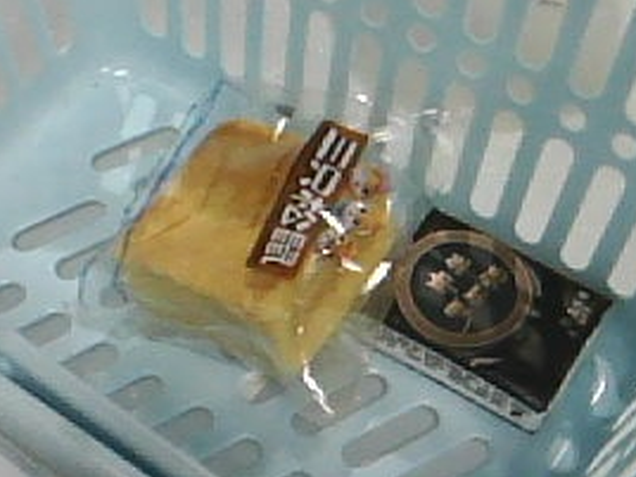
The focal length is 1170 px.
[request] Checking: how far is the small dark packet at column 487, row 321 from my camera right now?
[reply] 40.7 centimetres.
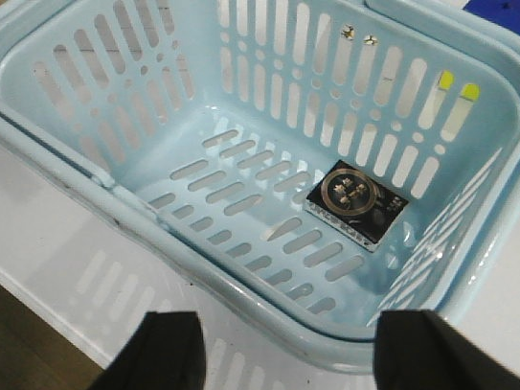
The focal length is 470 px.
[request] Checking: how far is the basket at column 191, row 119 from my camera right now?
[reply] 47.4 centimetres.
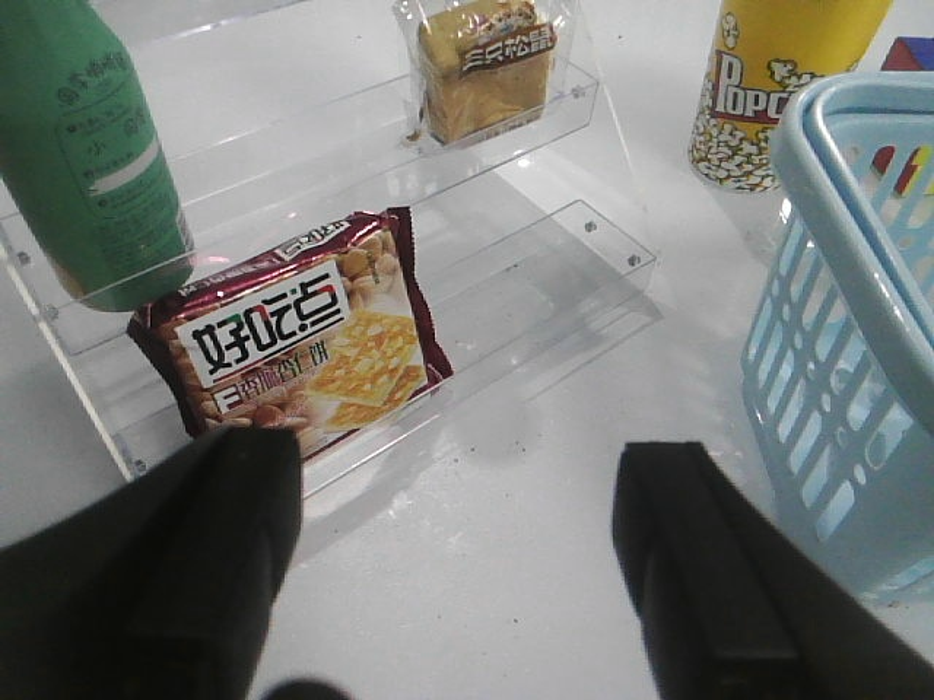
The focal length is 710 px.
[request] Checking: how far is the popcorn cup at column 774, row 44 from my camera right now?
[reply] 49.2 centimetres.
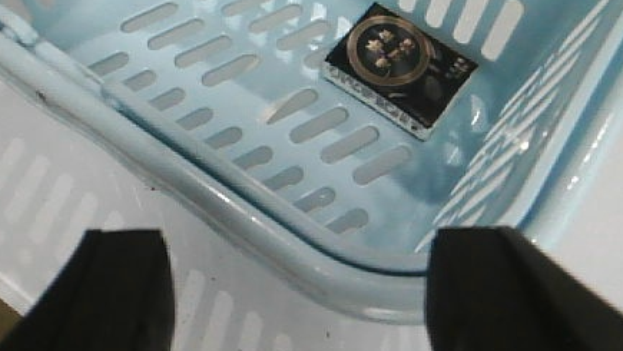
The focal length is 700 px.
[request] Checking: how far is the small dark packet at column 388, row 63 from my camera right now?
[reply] 40.9 centimetres.
